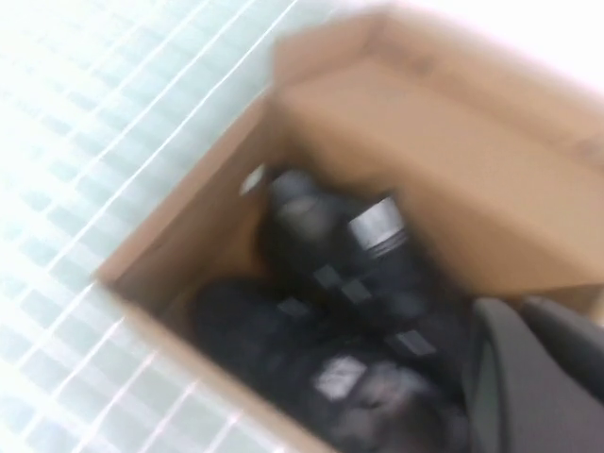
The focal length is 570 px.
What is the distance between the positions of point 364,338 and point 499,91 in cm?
28.1

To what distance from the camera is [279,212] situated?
500mm

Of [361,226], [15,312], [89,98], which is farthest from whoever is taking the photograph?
[89,98]

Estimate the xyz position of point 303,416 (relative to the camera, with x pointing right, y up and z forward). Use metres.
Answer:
(0.003, -0.132, 0.426)

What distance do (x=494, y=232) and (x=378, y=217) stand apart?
9.2 centimetres

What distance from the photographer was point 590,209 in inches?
17.62

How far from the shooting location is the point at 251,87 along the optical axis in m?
0.69

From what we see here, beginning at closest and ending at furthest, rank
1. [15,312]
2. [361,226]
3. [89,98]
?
[361,226], [15,312], [89,98]

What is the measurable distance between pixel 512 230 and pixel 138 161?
0.41 meters

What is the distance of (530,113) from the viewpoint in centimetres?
55.1

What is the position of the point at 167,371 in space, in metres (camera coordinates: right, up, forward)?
(-0.122, -0.122, 0.529)

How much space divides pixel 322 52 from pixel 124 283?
0.907ft

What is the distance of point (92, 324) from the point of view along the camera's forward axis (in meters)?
0.56

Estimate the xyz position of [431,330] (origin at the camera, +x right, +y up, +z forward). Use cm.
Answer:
(10.8, -7.6, 47.2)

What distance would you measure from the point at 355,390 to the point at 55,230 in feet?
1.21

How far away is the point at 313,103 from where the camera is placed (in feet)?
1.66

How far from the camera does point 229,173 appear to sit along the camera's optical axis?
49.7 cm

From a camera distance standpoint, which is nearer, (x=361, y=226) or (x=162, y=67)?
(x=361, y=226)

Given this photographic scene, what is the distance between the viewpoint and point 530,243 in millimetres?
439

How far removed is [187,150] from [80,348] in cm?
24.2

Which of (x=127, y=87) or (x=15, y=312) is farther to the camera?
(x=127, y=87)

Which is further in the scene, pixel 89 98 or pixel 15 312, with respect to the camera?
pixel 89 98

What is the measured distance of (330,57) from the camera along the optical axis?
54.9 centimetres
